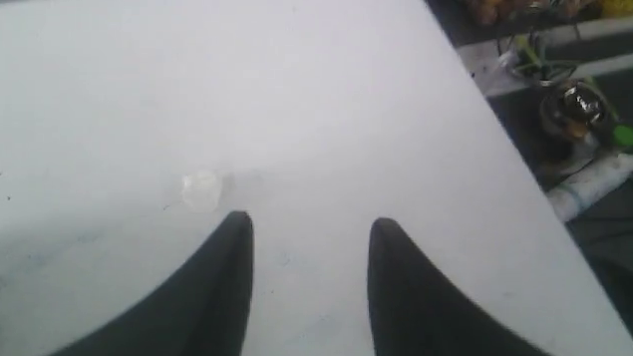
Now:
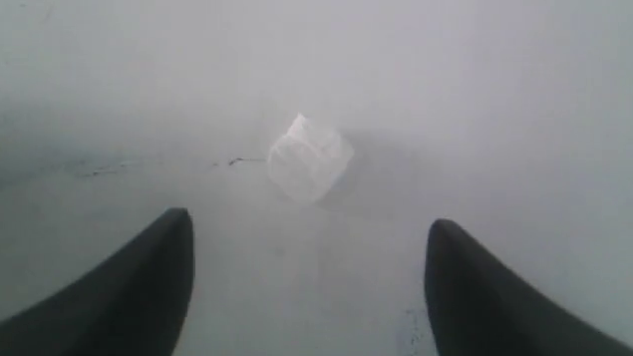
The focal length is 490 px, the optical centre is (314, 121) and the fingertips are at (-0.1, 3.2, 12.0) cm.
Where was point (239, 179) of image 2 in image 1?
[171, 215]
